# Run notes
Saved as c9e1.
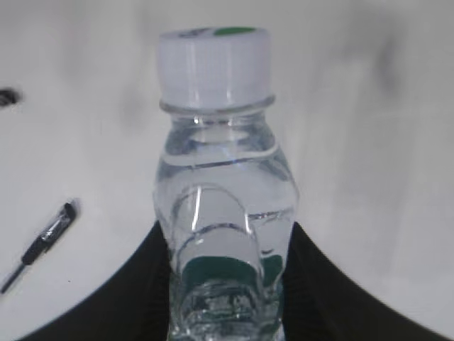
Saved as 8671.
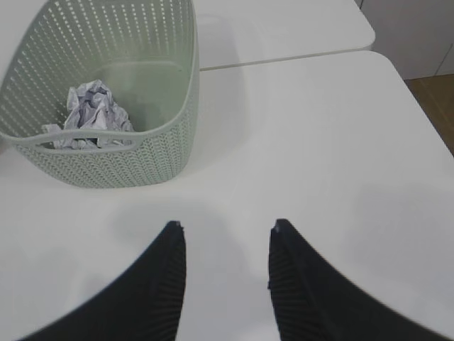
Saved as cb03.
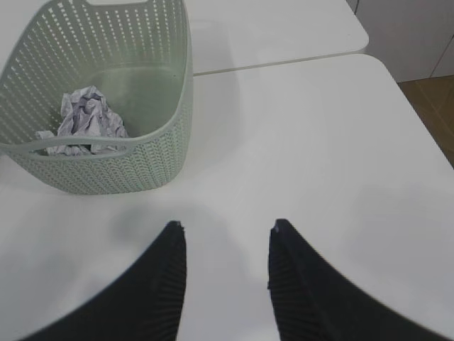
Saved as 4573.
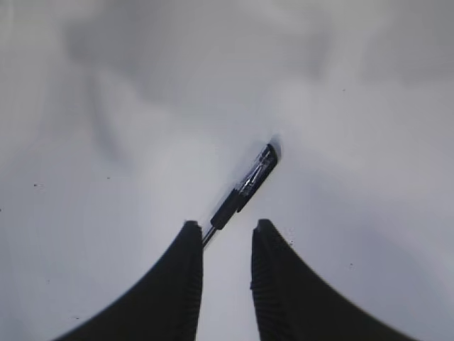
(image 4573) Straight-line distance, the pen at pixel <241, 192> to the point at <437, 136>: 12.2cm.
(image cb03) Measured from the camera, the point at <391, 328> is 6.2cm away.
